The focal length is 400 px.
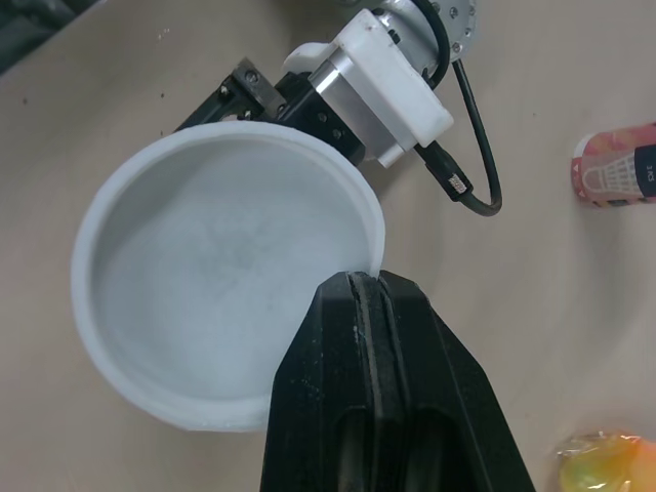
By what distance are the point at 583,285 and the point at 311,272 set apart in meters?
0.33

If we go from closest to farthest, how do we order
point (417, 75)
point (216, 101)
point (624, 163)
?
point (417, 75)
point (216, 101)
point (624, 163)

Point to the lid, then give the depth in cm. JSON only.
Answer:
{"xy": [214, 297], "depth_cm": 10.4}

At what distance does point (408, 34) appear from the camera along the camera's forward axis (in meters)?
0.18

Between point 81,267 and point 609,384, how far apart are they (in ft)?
1.46

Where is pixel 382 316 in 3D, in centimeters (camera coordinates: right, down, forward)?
(0.9, 1.2, 7.1)

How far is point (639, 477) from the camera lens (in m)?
0.33

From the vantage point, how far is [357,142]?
16.8 centimetres

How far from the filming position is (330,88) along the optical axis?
0.13m

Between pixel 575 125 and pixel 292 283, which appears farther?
pixel 575 125

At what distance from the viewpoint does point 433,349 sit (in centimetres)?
6.6

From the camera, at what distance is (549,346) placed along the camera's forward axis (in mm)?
336

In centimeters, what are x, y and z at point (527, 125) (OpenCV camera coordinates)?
(15.3, -9.5, 30.9)

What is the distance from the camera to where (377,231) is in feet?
0.32

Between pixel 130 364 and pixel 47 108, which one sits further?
pixel 47 108

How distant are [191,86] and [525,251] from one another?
26.6 centimetres

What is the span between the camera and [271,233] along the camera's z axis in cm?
10.5

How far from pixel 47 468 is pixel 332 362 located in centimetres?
22.0
